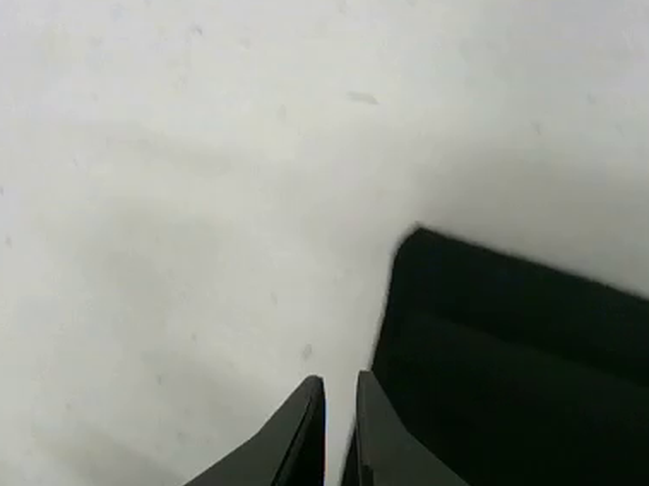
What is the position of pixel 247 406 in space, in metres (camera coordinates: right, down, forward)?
(-0.029, 0.061, 0.249)

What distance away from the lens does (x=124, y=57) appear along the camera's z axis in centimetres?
27.8

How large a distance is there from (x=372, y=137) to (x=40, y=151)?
0.576 ft

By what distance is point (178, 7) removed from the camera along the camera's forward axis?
258 millimetres

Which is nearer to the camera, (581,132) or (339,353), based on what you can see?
(581,132)

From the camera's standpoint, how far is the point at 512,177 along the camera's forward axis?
7.36 inches

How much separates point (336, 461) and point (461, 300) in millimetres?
79

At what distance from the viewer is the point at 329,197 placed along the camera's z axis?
0.731 ft

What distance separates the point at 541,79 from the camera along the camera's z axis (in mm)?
181

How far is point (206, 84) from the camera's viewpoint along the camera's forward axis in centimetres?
25.2

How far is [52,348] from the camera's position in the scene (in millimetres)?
318

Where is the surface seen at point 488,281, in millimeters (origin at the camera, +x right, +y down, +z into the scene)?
(45, 11, 181)

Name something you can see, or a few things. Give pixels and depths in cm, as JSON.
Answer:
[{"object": "shirt", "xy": [632, 401], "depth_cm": 15.9}]

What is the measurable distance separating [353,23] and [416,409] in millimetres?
120

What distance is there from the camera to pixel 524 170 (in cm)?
18.5

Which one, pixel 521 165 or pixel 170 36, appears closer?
pixel 521 165

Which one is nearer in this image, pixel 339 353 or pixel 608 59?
pixel 608 59

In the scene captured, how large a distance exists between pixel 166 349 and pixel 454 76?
15.6 centimetres
